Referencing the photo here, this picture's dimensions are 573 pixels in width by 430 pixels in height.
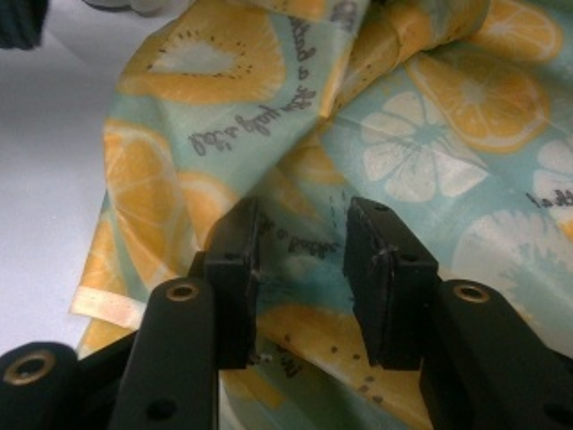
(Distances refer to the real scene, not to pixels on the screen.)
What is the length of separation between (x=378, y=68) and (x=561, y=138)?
0.223 feet

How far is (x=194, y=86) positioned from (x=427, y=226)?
0.065m

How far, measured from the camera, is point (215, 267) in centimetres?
6.8

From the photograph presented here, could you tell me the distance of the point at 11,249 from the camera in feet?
0.371

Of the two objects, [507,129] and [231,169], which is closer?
[231,169]

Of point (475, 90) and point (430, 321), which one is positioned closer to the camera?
point (430, 321)

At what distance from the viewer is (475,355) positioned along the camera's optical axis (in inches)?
2.08

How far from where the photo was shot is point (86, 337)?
9.2 cm

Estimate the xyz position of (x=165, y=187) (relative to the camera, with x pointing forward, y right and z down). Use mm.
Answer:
(87, -27, -6)

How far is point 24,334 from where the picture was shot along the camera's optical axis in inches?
3.96

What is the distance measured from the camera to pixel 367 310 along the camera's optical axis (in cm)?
7.7

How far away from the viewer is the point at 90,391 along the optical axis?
59 mm

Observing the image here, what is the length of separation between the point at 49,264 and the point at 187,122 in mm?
66

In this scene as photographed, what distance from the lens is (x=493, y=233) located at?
3.70 inches

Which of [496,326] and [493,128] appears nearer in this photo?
[496,326]

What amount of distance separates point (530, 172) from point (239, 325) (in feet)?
0.366

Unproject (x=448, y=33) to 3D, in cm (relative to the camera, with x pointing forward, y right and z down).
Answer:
(14.5, 5.9, -6.7)
